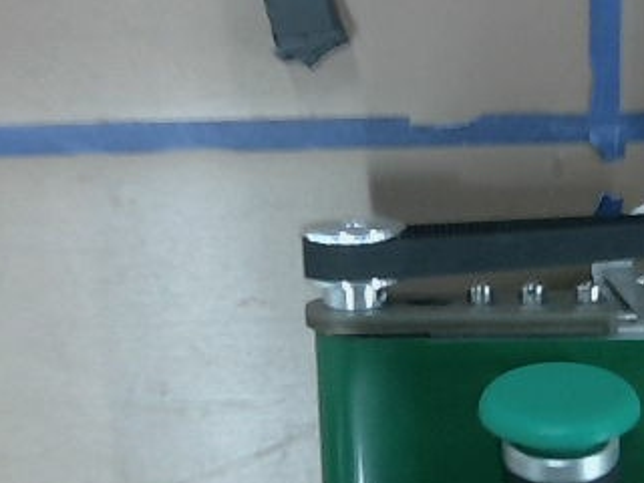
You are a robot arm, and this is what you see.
- the green cap z-depth: 9.2 inches
- the green cap length: 1.6 inches
- object width the green cap: 1.0 inches
